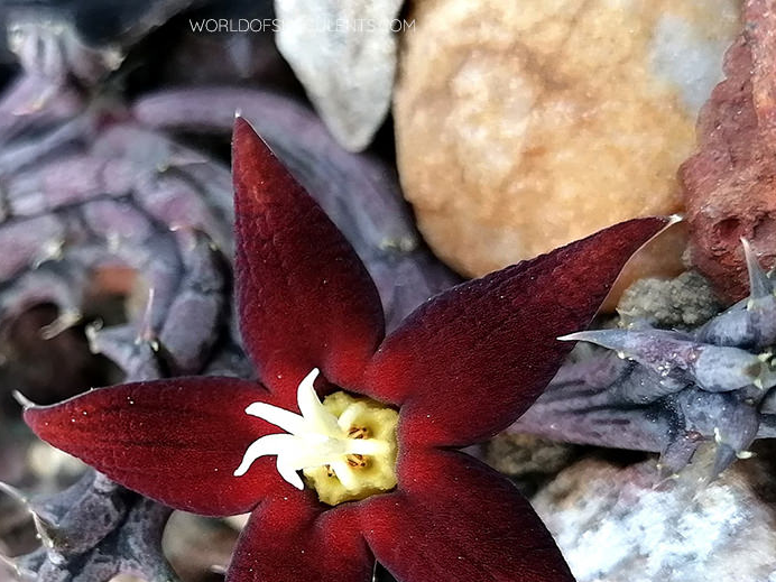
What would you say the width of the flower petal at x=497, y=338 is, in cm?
0.7 centimetres

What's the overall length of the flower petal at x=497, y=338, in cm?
1.8 centimetres

